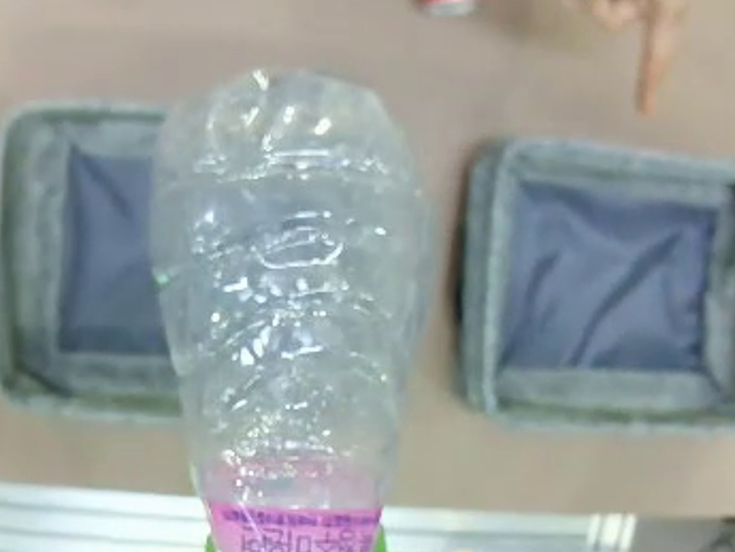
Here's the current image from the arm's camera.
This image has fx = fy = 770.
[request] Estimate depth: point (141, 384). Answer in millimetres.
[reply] 597
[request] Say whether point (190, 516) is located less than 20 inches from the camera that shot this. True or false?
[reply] false
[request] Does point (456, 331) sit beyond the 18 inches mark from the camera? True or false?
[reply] true
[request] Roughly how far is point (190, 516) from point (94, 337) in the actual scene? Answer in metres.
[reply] 0.269
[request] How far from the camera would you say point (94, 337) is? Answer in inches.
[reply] 23.1
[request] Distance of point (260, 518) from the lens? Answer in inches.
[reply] 4.5
